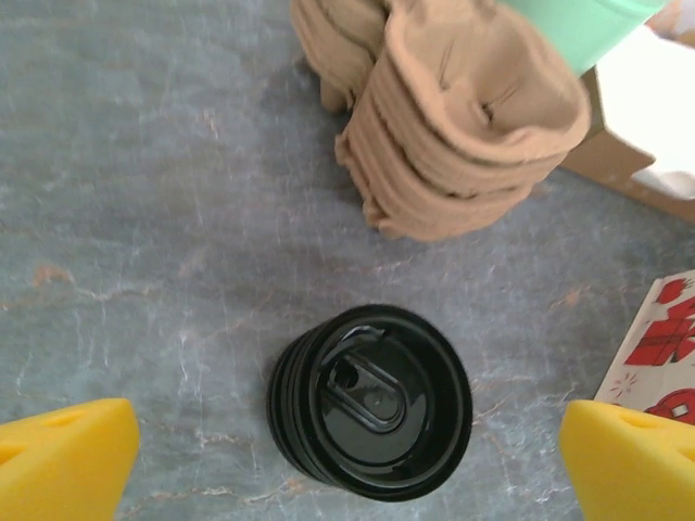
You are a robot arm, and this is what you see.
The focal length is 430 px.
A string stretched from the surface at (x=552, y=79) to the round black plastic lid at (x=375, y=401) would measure 200 millimetres.
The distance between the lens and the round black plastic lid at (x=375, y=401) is 218 millimetres.
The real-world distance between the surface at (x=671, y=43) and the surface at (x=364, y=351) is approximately 527 millimetres.
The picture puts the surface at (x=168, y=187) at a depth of 273 millimetres.
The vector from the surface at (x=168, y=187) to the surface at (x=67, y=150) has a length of 62 millimetres.
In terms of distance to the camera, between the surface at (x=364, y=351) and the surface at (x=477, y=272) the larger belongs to the surface at (x=477, y=272).
